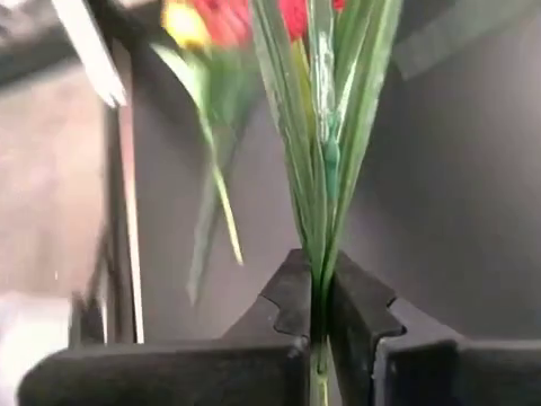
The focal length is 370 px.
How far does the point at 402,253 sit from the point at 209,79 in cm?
24.8

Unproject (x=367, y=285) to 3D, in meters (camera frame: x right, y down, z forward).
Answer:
(0.021, 0.018, 0.079)

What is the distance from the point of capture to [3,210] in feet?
1.242

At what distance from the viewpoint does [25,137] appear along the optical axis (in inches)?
17.26

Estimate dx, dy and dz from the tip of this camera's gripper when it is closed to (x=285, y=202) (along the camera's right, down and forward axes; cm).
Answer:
(-0.4, -1.9, 18.1)

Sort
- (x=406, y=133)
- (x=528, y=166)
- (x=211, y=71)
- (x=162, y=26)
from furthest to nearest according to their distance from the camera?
(x=162, y=26)
(x=211, y=71)
(x=406, y=133)
(x=528, y=166)

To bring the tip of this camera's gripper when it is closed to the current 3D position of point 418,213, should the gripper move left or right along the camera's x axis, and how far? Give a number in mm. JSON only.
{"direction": "right", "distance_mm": 88}

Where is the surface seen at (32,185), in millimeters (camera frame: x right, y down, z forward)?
(-244, -18, 387)

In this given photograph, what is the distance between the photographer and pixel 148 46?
472mm

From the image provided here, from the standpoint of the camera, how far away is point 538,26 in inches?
12.52

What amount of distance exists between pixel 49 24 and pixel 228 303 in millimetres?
499

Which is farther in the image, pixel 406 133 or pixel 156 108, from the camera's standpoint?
pixel 156 108

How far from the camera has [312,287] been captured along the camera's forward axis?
0.267 feet

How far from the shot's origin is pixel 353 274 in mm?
85

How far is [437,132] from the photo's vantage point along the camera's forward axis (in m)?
0.285

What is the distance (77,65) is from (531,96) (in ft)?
1.676

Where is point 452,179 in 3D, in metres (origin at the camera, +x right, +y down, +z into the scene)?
(0.133, -0.017, 0.260)

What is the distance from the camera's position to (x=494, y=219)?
0.236m

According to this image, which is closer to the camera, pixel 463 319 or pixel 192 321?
pixel 463 319

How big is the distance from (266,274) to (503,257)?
0.155 meters

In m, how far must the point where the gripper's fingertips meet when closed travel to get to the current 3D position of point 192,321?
0.175

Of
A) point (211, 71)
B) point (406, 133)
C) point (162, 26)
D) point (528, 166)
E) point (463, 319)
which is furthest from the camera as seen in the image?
point (162, 26)

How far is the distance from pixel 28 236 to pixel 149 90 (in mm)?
193

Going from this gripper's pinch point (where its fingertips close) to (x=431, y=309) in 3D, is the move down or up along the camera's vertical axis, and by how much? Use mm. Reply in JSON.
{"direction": "down", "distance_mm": 47}

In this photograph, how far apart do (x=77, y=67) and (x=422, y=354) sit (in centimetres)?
55.0

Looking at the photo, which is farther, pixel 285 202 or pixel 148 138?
pixel 148 138

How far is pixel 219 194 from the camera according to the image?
1.017 ft
